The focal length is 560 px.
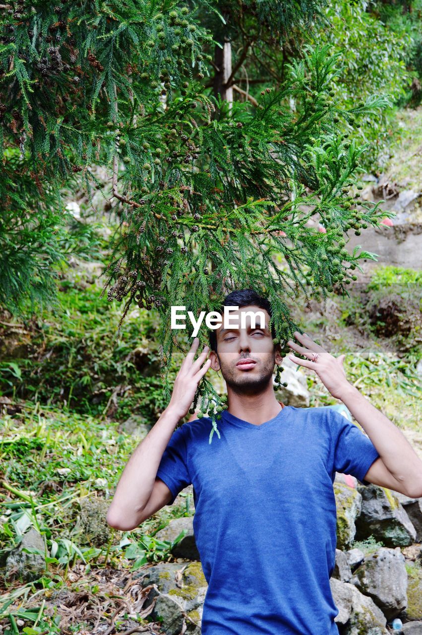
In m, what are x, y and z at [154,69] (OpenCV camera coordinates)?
(-0.26, -1.15, 2.62)

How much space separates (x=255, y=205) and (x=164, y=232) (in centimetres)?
42

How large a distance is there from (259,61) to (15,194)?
473 cm

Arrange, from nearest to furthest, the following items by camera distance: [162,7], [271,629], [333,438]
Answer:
[271,629], [333,438], [162,7]

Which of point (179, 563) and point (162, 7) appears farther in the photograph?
point (179, 563)

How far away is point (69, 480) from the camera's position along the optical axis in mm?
4805

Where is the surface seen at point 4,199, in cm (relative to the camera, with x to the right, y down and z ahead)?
(-119, -68, 324)

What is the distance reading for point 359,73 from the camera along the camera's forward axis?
289 inches

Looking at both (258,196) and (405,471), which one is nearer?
(405,471)

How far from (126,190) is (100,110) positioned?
841 millimetres

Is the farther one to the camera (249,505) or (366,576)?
(366,576)

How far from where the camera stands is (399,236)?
11.7m

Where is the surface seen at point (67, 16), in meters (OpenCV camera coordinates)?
(-0.67, -1.41, 2.63)

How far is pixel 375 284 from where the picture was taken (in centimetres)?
963

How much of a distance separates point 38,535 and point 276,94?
320 cm

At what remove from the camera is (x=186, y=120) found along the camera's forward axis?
2.60 meters

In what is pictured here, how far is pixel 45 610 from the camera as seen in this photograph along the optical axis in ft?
11.0

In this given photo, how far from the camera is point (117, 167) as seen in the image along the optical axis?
8.43 feet

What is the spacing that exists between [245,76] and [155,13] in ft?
20.9

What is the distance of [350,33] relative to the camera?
6.87 meters

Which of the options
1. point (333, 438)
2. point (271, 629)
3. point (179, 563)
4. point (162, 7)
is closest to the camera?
point (271, 629)

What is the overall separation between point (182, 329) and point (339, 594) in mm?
2294

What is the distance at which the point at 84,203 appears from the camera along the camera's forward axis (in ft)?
27.5
